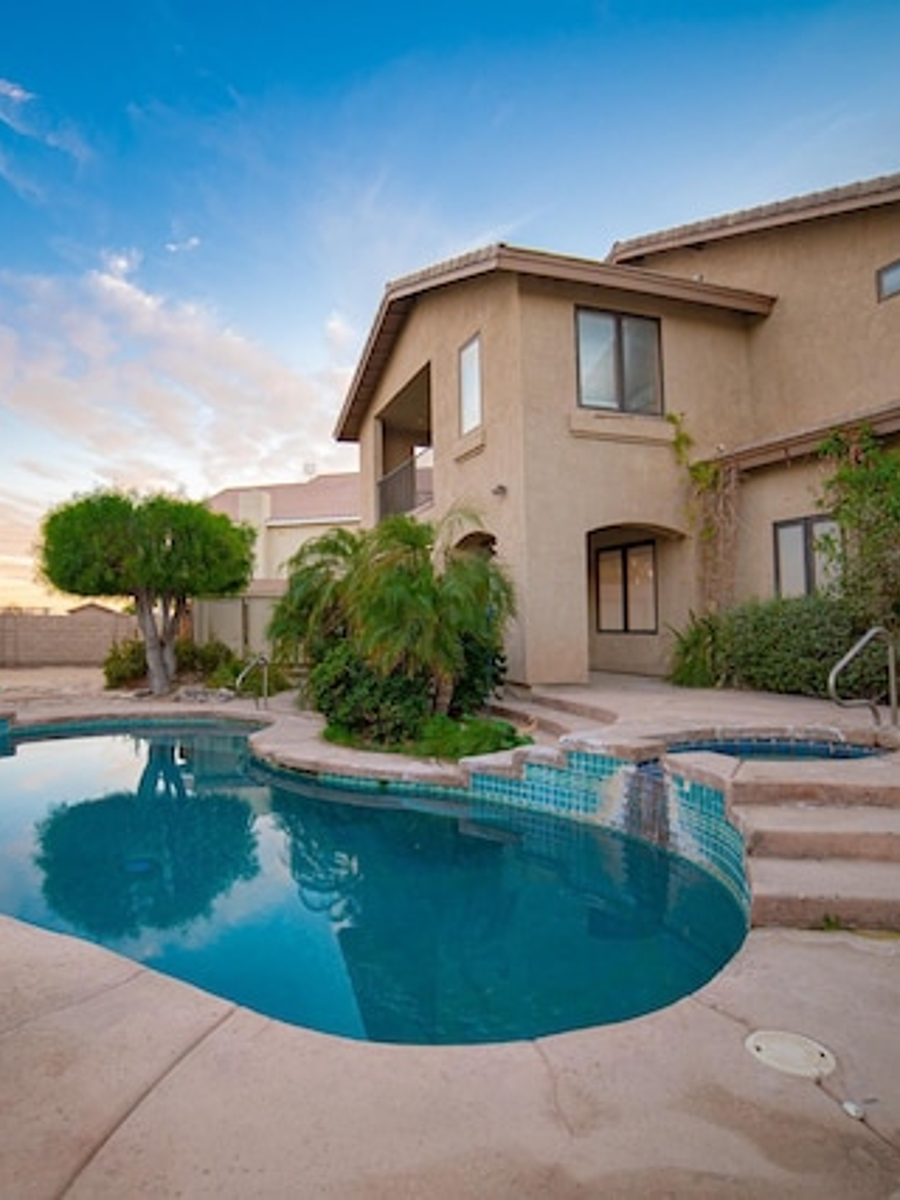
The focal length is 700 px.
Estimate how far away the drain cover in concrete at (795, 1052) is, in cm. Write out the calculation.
Opposite edges: (743, 1042), (836, 1065)
Real span: about 31.1 cm
Apparent span = sqrt((836 - 743)^2 + (1065 - 1042)^2) = 96 px
Distance from the camera = focal length * real span / apparent span = 700 * 31.1 / 96 = 226.8 cm
